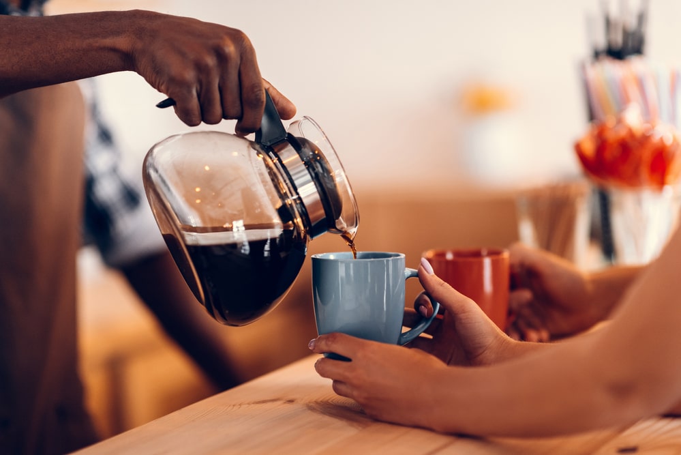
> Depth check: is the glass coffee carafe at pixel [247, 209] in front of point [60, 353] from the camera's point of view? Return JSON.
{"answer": true}
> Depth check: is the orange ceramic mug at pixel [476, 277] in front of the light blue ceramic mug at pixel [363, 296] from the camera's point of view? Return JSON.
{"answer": false}
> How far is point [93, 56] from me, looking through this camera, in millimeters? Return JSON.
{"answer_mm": 922}
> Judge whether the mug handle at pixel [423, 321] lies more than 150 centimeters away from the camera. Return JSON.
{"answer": false}
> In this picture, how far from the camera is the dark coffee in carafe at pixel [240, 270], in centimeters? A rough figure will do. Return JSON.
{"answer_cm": 86}
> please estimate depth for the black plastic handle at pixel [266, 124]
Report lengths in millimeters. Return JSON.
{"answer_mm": 923}
